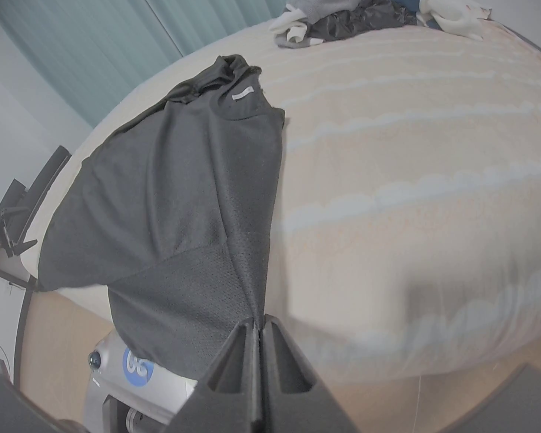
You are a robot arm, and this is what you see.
- what's the real distance the spot at (285, 135) to the spot at (231, 141)
Answer in mm.
- About 49 mm
- Tell me if the spot at (415, 300) is nearer to the camera than 200 mm. Reply YES or NO.
- YES
- the depth at the spot at (285, 135)? Answer in mm.
- About 167 mm
- From where the camera sits, does the spot at (280, 188) lie nearer than the spot at (191, 152)? Reply YES or NO.
- YES
- What's the z-distance of the spot at (354, 155) from the camera? Answer in mm.
- About 132 mm
- What is the depth value of the spot at (173, 260)? Answer in mm.
- About 131 mm
